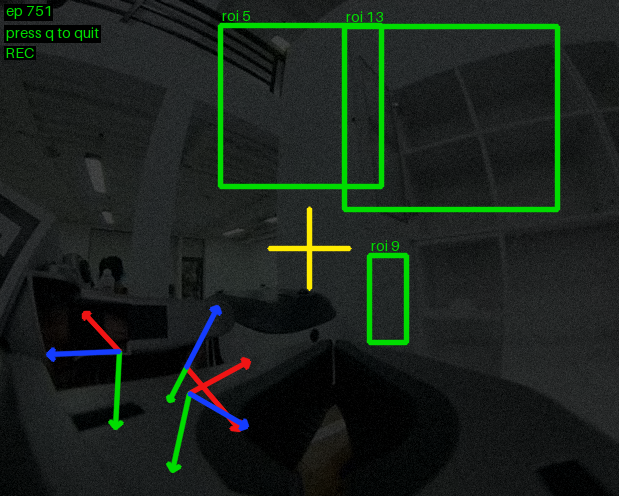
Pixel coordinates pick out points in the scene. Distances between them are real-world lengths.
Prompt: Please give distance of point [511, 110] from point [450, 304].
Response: ~33.9 in.

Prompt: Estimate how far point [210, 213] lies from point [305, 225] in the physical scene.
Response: ~158.3 in.

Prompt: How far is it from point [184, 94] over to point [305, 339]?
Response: ~80.5 in.

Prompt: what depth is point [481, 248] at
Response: ~27.1 in.

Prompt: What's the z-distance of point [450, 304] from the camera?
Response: ~24.0 in.

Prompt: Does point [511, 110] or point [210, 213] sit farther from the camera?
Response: Point [210, 213].

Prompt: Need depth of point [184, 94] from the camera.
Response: ~57.3 in.

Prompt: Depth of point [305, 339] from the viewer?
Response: ~32.9 in.

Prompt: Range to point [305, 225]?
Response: ~64.2 in.

